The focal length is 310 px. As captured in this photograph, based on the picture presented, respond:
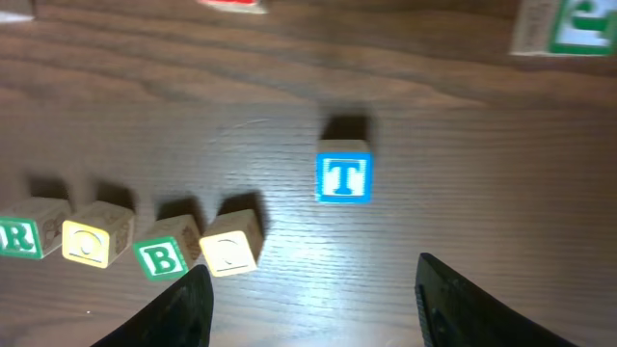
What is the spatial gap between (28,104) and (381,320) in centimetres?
29.1

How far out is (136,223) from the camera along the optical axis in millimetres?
227

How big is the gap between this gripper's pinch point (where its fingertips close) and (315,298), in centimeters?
15.7

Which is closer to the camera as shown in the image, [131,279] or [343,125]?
[343,125]

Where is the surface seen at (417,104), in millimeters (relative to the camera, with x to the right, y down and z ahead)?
(67, -40, 187)

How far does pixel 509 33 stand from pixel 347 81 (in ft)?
0.302

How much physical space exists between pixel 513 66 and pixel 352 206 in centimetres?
12.6

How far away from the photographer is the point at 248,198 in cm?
21.5

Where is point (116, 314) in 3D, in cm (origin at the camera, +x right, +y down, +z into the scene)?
(-15.8, 11.9, 25.7)

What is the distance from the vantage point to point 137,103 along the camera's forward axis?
0.649ft

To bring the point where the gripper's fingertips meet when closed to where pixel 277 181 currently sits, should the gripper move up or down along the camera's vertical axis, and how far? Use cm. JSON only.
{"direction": "up", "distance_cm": 2.8}

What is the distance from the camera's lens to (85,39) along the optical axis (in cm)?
18.7

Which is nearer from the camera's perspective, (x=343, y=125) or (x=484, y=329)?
(x=484, y=329)

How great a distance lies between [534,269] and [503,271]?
0.021 m

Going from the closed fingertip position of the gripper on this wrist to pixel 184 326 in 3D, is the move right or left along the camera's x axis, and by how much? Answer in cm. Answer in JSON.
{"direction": "left", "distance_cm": 2.9}

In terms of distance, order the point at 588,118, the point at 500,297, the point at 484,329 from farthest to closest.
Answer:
the point at 500,297 > the point at 588,118 > the point at 484,329

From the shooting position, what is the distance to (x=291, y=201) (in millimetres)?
213

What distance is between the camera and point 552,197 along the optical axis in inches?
7.88

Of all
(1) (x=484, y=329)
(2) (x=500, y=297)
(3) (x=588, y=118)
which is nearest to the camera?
(1) (x=484, y=329)

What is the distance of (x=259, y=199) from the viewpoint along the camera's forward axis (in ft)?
0.703

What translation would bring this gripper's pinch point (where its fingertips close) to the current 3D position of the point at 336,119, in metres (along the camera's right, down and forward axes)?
(0.019, -0.068, 0.098)

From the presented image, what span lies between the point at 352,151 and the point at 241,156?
0.076 meters

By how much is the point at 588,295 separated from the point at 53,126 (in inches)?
15.35

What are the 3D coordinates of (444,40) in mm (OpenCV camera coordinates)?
(78, -74, 175)

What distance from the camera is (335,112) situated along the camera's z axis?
0.629 ft

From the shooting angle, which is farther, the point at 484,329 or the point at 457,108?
the point at 457,108

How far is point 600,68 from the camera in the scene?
174 mm
